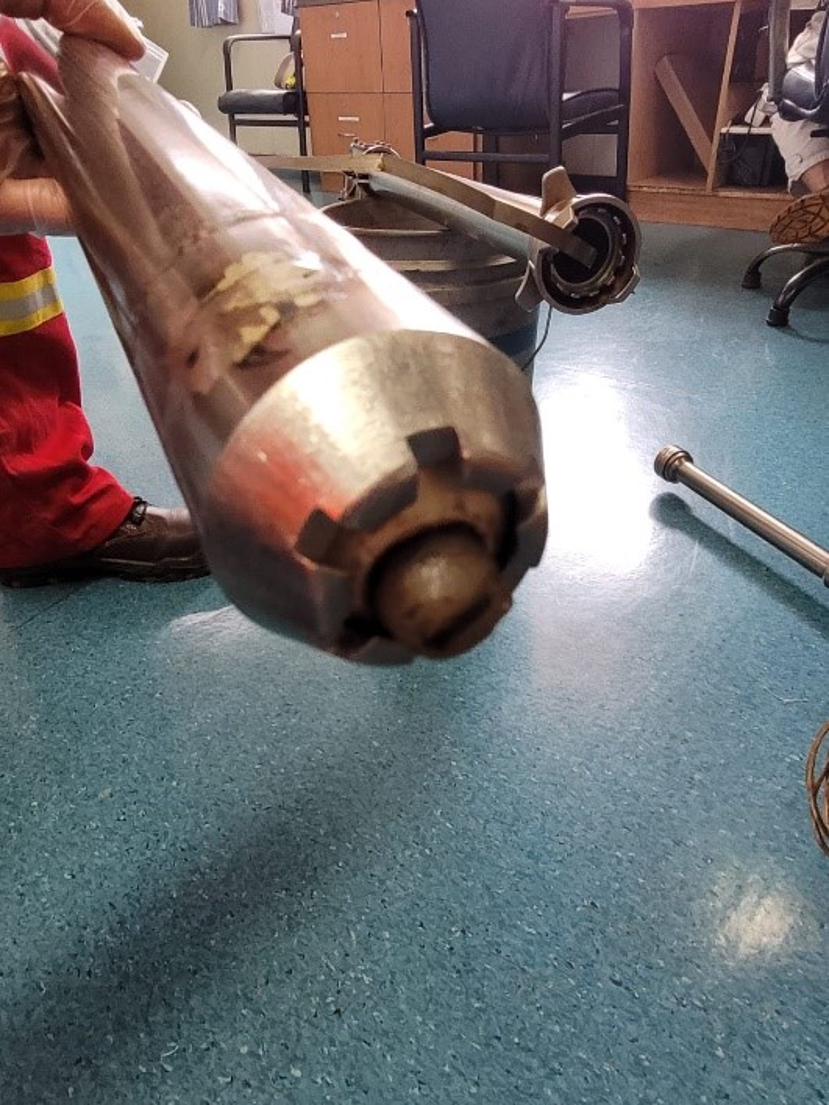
The z-distance from the camera to the wooden shelf board at pixel (704, 203) is 5.0 m.
